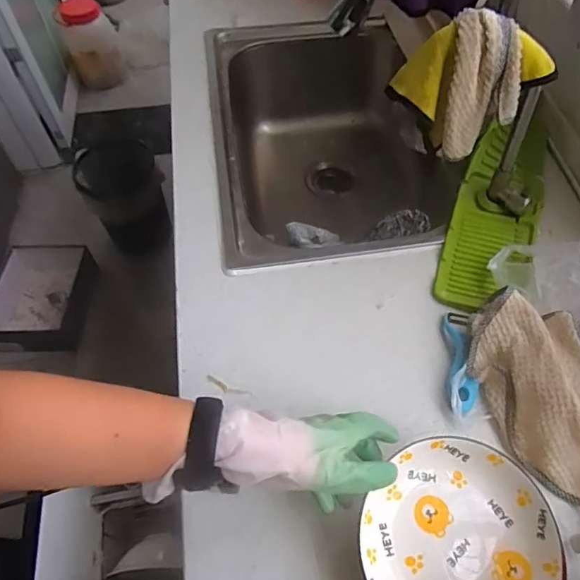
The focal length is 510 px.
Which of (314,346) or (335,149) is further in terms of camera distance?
(335,149)

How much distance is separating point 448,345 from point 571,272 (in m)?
0.160

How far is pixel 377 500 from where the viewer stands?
18.18 inches

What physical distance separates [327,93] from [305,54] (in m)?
0.090

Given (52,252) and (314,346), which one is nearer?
(314,346)

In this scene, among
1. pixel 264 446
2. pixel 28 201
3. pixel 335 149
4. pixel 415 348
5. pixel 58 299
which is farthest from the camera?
pixel 28 201

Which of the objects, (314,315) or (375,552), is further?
(314,315)

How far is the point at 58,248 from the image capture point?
1520 mm

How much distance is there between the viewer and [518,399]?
50.9cm

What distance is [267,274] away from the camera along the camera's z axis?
663 millimetres

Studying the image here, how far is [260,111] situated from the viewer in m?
1.062

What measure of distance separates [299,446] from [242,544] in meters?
0.174

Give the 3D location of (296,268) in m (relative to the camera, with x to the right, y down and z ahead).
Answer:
(0.010, -0.027, 0.664)

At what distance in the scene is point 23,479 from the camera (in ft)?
1.133

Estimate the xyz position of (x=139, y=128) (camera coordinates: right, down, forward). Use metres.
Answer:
(-0.592, -0.641, 2.086)

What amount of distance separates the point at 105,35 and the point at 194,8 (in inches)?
40.16

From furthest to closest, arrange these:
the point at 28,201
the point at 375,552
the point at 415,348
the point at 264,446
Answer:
the point at 28,201, the point at 415,348, the point at 375,552, the point at 264,446

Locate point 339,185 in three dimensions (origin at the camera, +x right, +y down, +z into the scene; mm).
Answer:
(104, -213, 1040)

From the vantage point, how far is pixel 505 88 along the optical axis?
53.4cm

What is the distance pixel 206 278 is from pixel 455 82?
14.60 inches

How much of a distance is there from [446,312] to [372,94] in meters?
0.609

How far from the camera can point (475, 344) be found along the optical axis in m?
0.555

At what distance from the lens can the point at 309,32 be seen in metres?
0.973
